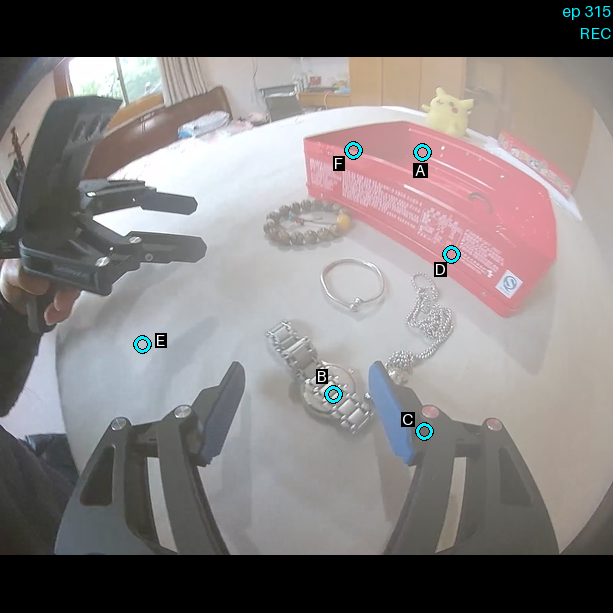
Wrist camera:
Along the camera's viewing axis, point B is 118 mm out.
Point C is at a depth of 67 mm.
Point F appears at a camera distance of 245 mm.
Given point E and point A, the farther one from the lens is point A.
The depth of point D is 152 mm.
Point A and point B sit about 382 mm from each other.
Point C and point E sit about 188 mm from each other.
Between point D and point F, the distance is 192 mm.
